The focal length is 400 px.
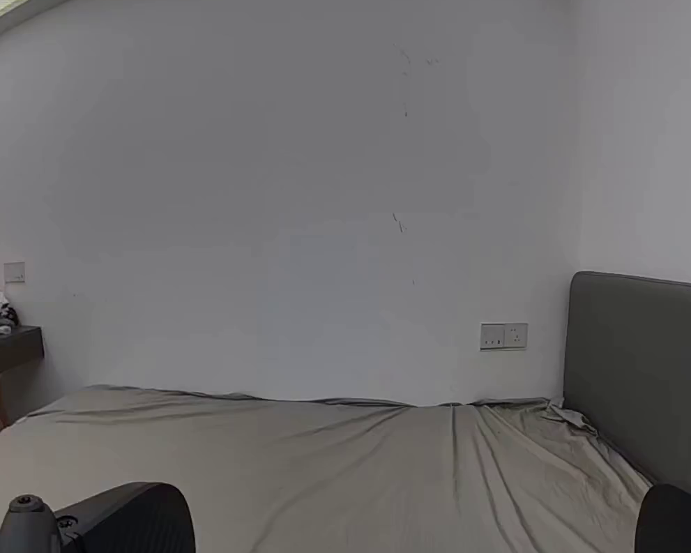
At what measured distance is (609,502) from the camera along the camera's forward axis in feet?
2.165

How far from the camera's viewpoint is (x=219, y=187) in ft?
4.608

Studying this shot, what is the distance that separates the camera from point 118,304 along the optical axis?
1.473m

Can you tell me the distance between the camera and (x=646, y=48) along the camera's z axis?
798mm

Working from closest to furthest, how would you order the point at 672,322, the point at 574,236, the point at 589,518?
the point at 589,518
the point at 672,322
the point at 574,236

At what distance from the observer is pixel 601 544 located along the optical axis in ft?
1.762

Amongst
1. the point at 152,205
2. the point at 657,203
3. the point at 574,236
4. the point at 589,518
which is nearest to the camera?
the point at 589,518

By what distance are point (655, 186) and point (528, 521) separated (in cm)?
92.3

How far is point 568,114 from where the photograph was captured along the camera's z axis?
4.135ft

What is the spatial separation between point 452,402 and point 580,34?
60.65 inches

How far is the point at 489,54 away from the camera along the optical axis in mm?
1280

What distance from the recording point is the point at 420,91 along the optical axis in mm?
1316

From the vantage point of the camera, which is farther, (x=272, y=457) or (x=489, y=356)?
(x=489, y=356)

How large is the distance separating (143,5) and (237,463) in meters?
1.862

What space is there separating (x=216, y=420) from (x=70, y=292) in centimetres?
91.6

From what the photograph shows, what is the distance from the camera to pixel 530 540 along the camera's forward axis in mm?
600

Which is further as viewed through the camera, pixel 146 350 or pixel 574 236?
pixel 146 350

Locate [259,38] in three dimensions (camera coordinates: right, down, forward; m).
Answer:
(-0.364, -0.918, 1.358)

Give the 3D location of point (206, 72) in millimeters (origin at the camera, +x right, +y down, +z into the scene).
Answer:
(-564, -792, 1384)

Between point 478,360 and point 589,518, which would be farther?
point 478,360

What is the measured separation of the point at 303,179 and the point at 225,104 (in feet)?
1.439

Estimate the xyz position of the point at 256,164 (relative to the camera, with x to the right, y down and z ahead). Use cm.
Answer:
(-32.6, -40.2, 138.7)

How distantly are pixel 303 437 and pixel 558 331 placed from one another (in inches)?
38.78
